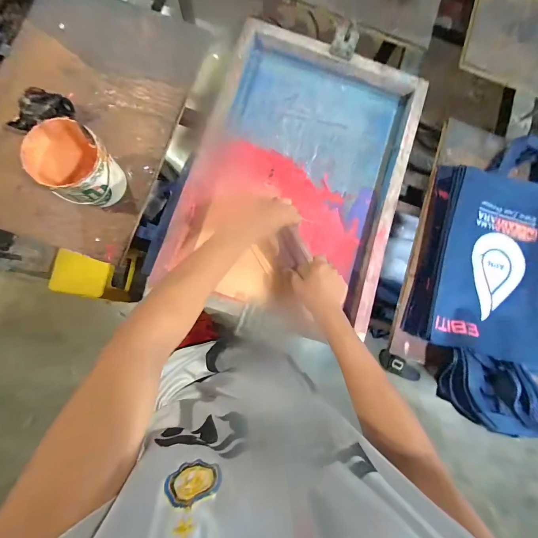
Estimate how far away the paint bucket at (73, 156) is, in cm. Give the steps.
Opposite edges: (27, 132), (124, 195)
Actual size ~ 22.3 cm
Size in the image = sqrt((124 - 27)**2 + (195 - 132)**2) = 116 px
Focal length ~ 260 px
Depth = focal length * actual size / size in the image = 260 * 22.3 / 116 = 50.0 cm
